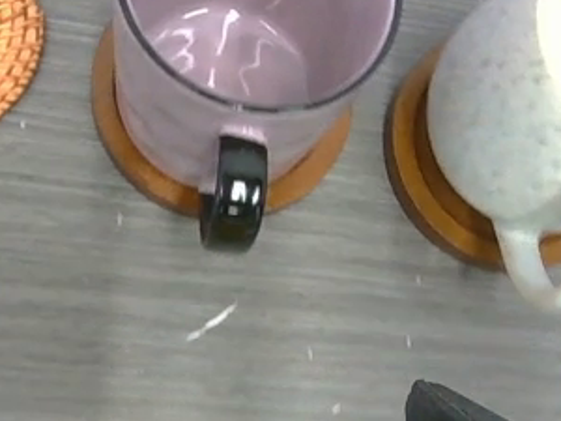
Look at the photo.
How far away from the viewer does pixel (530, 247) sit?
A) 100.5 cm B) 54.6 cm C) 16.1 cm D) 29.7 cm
D
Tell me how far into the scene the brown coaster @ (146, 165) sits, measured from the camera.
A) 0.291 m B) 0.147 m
A
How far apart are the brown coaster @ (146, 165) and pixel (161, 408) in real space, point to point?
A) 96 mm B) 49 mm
A
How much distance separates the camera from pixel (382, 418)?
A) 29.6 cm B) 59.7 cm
A
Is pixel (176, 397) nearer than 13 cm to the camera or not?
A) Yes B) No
B
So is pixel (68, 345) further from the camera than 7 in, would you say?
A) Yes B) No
A
